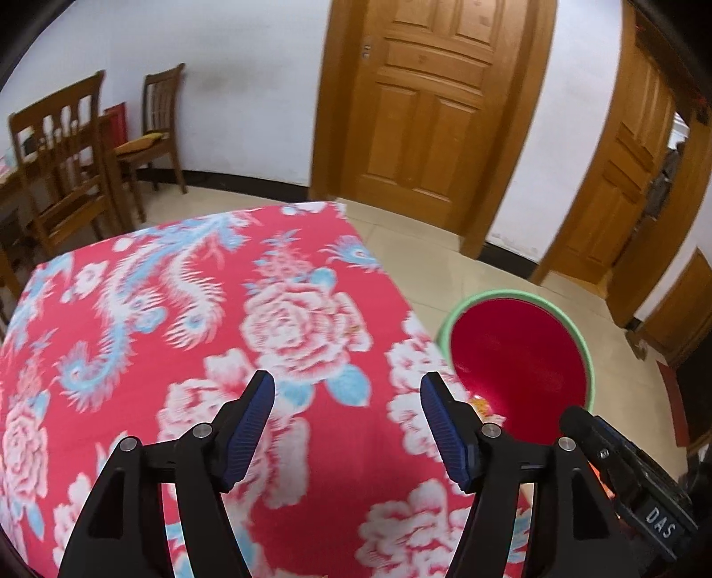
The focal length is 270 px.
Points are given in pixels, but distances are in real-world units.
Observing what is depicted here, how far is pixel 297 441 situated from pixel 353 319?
0.416ft

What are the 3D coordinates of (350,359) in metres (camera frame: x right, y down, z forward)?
(0.000, 0.047, 0.231)

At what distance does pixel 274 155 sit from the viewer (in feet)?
4.381

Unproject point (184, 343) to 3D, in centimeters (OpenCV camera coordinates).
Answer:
(-14.9, 3.6, 21.4)

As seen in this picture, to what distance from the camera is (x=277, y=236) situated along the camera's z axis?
1.119ft

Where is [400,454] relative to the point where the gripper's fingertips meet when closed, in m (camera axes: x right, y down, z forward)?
(0.037, 0.076, 0.049)

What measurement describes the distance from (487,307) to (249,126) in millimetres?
1529

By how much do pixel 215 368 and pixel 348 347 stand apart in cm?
11.6

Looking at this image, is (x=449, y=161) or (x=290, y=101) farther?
(x=449, y=161)

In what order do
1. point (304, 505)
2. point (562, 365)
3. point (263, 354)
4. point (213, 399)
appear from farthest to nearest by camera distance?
point (562, 365) → point (263, 354) → point (213, 399) → point (304, 505)

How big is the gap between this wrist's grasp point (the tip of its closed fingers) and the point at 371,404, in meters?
0.087

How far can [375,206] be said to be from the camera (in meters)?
1.580

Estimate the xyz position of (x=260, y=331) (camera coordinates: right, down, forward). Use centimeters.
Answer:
(-8.1, 2.4, 23.8)

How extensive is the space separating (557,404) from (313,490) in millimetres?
379

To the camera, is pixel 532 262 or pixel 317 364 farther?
pixel 532 262

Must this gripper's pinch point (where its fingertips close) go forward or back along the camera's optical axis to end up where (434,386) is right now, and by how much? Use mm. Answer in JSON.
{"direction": "back", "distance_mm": 27}

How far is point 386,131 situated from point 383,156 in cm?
15.0

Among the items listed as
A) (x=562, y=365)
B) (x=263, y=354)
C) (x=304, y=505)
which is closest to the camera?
(x=304, y=505)

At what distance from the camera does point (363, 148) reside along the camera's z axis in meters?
1.362

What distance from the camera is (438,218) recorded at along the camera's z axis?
59.08 inches

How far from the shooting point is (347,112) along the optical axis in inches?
47.78

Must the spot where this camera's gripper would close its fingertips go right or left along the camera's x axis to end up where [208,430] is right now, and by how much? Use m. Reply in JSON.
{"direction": "left", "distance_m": 0.044}

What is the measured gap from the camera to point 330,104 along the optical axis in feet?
3.439

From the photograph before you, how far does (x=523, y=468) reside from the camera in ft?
0.193

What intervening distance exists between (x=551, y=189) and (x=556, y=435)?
3.955 feet

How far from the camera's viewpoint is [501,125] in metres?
1.003

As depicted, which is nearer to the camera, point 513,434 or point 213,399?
point 213,399
